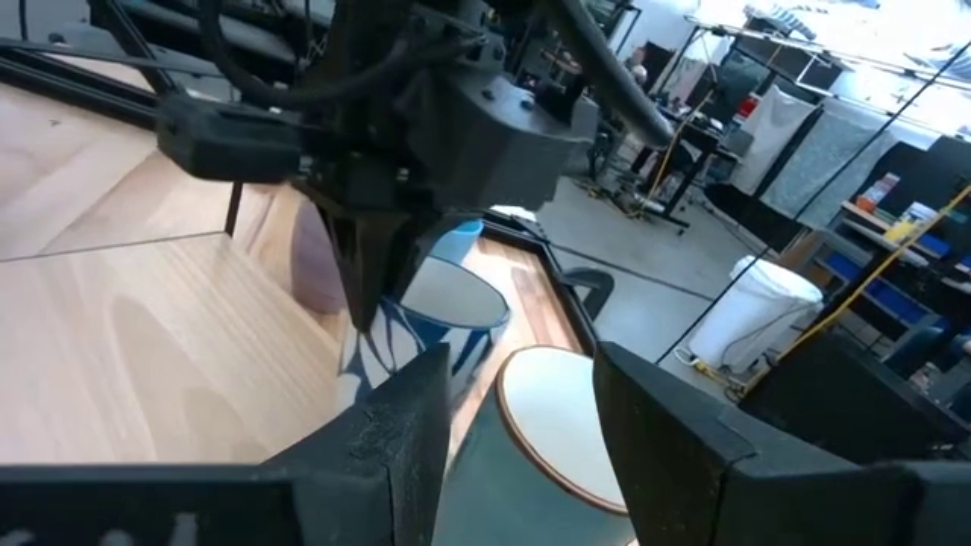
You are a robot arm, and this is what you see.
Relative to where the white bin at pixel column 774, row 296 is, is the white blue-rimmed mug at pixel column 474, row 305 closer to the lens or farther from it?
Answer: closer
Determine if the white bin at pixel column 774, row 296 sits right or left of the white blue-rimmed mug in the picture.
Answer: right
